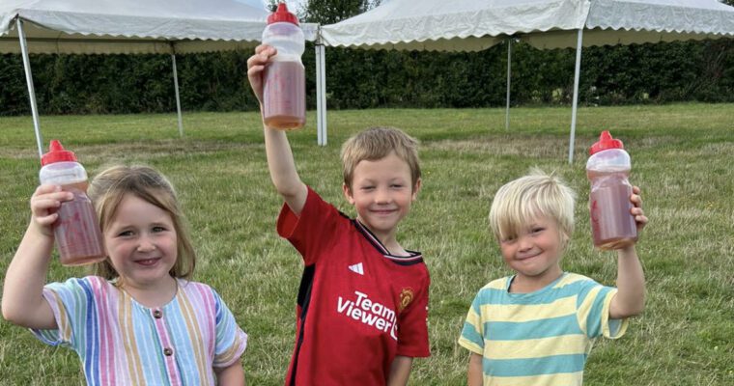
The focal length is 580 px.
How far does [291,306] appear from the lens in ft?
11.1

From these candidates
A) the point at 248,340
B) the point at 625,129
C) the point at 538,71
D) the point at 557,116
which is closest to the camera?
the point at 248,340

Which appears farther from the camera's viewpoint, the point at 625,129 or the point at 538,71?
the point at 538,71

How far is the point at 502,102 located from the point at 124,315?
25.7 metres

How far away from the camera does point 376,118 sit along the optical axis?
19.6m

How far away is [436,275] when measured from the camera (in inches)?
150

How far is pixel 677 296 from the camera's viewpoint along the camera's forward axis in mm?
3473

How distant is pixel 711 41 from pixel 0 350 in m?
29.8

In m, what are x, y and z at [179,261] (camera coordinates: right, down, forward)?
(-0.55, 0.20, 1.72)

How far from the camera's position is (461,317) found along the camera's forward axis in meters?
3.25

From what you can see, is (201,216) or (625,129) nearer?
(201,216)

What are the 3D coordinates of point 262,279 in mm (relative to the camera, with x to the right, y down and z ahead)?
(-678, 559, 3764)

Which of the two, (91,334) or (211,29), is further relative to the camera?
(211,29)

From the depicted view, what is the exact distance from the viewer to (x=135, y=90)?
84.1 feet

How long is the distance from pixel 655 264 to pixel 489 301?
262 cm

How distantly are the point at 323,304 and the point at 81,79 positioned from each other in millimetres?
26924

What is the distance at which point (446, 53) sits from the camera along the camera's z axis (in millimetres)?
26062

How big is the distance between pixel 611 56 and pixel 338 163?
21.1 meters

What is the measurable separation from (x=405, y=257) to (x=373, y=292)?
0.57 ft

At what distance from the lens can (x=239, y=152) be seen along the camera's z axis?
989cm

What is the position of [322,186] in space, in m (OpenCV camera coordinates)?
(-0.52, -0.07, 6.69)

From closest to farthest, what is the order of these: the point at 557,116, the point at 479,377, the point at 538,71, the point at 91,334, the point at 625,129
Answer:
the point at 91,334, the point at 479,377, the point at 625,129, the point at 557,116, the point at 538,71

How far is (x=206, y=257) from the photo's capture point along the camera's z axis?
4242 millimetres
